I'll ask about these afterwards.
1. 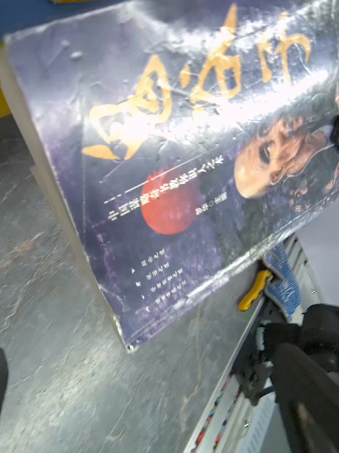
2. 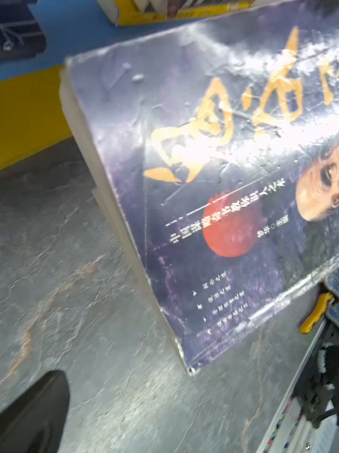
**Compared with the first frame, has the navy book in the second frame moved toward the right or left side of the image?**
right

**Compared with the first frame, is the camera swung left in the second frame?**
yes

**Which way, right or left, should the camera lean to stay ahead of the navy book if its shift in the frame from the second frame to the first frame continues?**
left

